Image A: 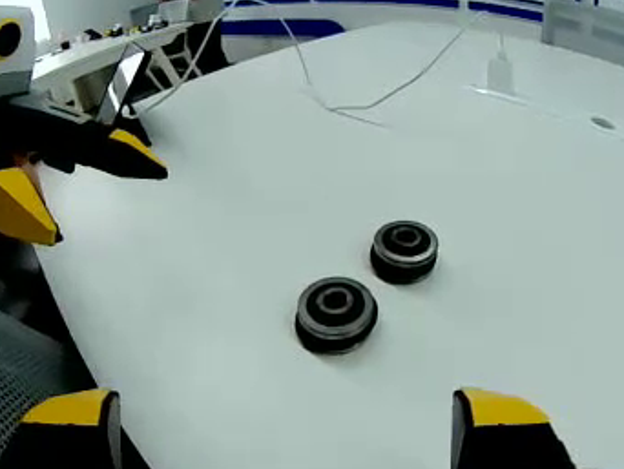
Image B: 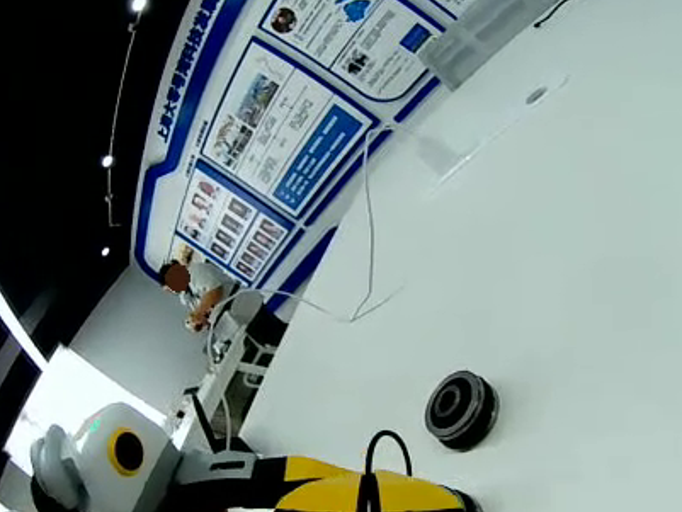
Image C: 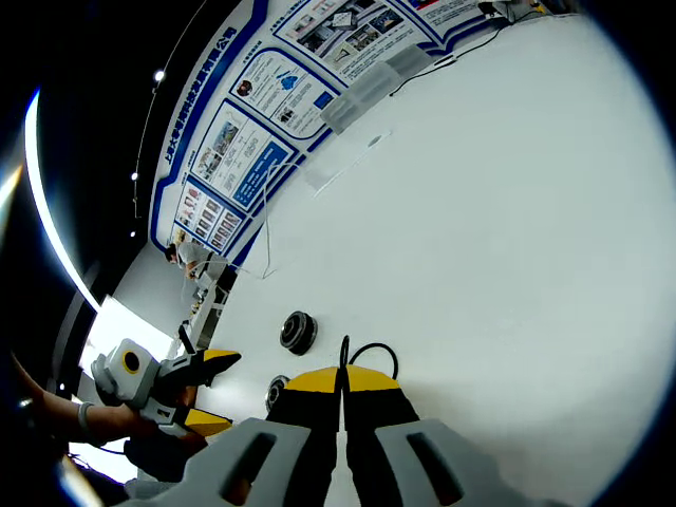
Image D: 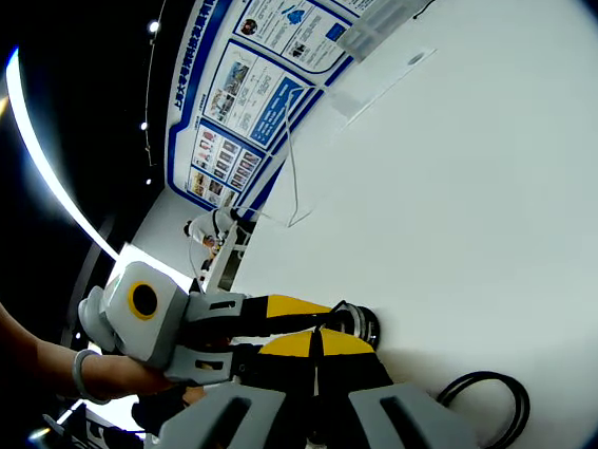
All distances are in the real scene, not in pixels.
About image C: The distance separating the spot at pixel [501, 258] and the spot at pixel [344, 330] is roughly 13.4 centimetres.
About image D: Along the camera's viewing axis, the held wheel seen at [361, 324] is 12.1 centimetres out.
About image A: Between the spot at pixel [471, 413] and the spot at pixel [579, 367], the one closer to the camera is the spot at pixel [471, 413].
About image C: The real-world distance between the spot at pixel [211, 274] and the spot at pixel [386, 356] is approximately 241.4 centimetres.
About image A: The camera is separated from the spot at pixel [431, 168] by 34.4 centimetres.
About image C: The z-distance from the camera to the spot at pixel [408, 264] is 17.1 centimetres.
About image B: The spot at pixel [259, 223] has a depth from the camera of 313.3 centimetres.
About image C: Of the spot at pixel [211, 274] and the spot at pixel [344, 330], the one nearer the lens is the spot at pixel [344, 330].
